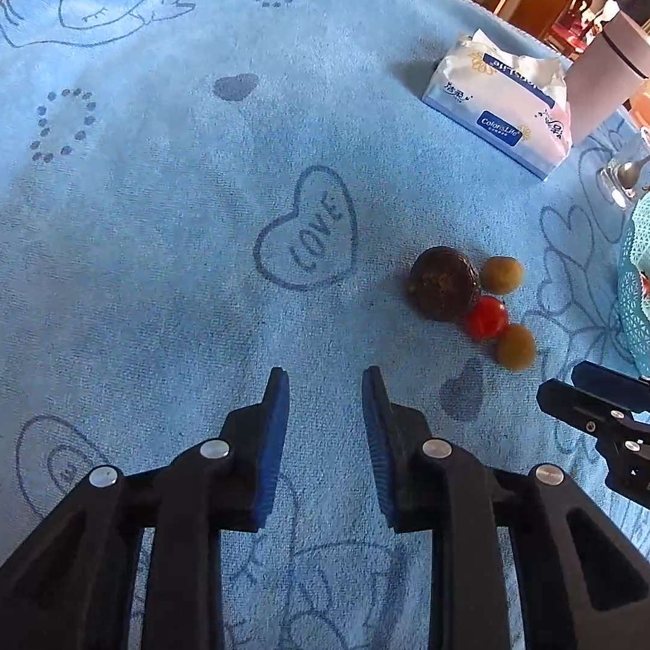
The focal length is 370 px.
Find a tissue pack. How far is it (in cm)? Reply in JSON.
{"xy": [512, 100], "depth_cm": 23.7}
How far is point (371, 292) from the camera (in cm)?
20.4
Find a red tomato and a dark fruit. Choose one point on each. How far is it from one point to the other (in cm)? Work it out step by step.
Red tomato: at (488, 316), depth ≈ 19.6 cm
Dark fruit: at (444, 284), depth ≈ 19.8 cm
Offset in the image plane ≈ 3.2 cm
Depth offset = 19.8 - 19.6 = 0.2 cm
Straight-line distance = √(offset in the image plane² + depth offset²) = √(3.2² + 0.2²) = 3.2 cm
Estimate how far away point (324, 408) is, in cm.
17.6
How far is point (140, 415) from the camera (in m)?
0.154
